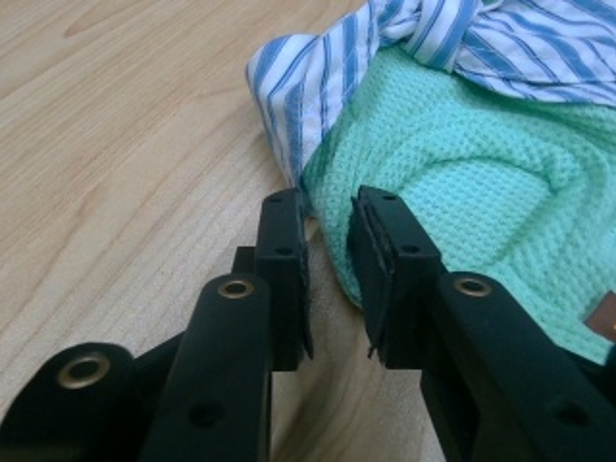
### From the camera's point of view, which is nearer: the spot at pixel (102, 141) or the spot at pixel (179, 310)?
the spot at pixel (179, 310)

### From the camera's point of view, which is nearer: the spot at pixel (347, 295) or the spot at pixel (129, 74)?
the spot at pixel (347, 295)

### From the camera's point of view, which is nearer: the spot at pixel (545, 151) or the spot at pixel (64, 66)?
the spot at pixel (545, 151)

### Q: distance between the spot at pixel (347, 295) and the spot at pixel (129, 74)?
0.109 m

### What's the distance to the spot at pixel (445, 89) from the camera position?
0.120 m

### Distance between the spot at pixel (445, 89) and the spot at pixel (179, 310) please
0.095 m

